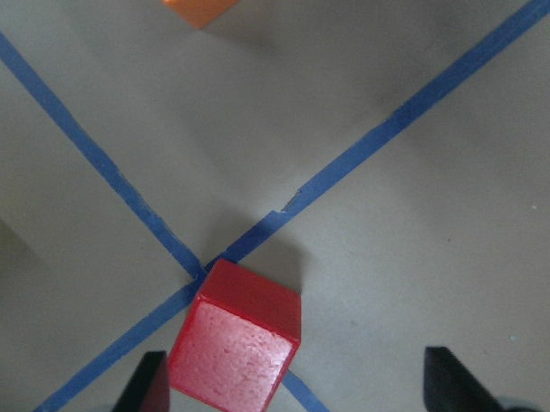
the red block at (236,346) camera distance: 182 mm
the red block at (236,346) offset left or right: left 23 mm
